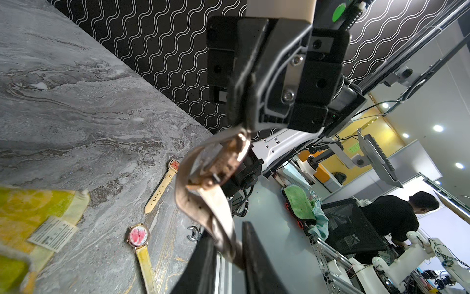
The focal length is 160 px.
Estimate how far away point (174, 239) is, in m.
0.307
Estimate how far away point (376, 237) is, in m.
1.247
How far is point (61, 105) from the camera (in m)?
0.322
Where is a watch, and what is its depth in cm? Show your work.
Location: (165, 181)
Endpoints: (147, 213), (176, 160)
Span in pixels = sqrt((176 - 147)^2 + (213 - 160)^2) = 60 px
True span ≈ 14.1 cm
Depth = focal length * true span / span in pixels = 160 * 14.1 / 60 = 37.6 cm
